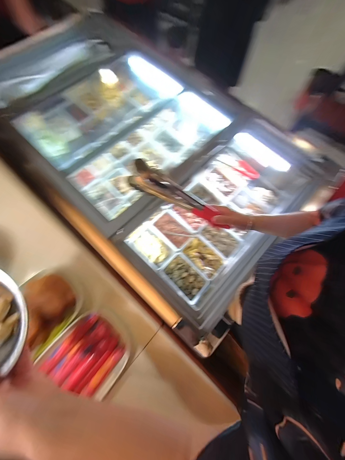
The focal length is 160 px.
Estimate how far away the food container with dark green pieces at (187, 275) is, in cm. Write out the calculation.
Endpoints: (169, 262), (199, 292)
Real size ≈ 18.7 cm
Size in pixels = √((199 − 169)² + (292 − 262)²) = 42 px
Depth = focal length × real size ÷ size in pixels = 160 × 18.7 ÷ 42 = 71.2 cm
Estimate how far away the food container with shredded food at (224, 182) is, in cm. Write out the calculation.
Endpoints: (205, 170), (232, 197)
Real size ≈ 21.0 cm
Size in pixels = √((232 − 205)² + (197 − 170)²) = 38 px
Depth = focal length × real size ÷ size in pixels = 160 × 21.0 ÷ 38 = 88.4 cm
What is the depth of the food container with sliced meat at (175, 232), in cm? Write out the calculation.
Endpoints: (159, 217), (186, 242)
Real size ≈ 18.5 cm
Size in pixels = √((186 − 159)² + (242 − 217)²) = 37 px
Depth = focal length × real size ÷ size in pixels = 160 × 18.5 ÷ 37 = 80.0 cm
